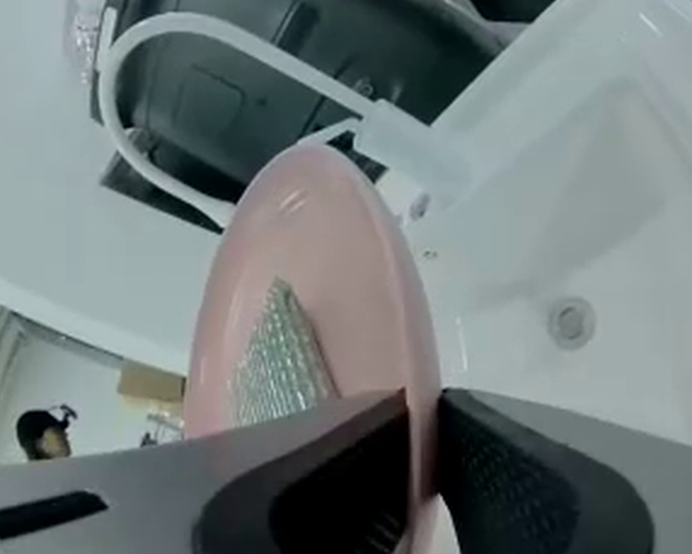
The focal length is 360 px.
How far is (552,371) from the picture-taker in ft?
1.195

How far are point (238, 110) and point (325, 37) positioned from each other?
22.9 centimetres

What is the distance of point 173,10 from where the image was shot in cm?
53.2

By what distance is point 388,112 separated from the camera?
0.305 meters

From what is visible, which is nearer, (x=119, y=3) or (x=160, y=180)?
(x=160, y=180)

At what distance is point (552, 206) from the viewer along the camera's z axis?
12.12 inches

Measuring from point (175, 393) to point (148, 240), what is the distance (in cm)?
106.3

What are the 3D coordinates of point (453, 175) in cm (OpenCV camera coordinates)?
(10.2, -9.8, 33.3)

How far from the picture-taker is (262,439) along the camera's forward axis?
0.286ft

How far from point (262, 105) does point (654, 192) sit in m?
0.660

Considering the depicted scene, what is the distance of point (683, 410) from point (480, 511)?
0.282 metres

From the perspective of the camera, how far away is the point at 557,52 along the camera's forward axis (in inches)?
9.60

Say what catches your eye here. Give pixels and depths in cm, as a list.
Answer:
- drain (572, 315): 35.0 cm

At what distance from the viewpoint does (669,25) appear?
138 millimetres

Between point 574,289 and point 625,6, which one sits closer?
point 625,6

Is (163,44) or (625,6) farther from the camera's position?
(163,44)

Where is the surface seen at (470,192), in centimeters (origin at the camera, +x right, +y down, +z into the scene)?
(12.0, -8.1, 33.3)

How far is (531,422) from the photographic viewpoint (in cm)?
8.4
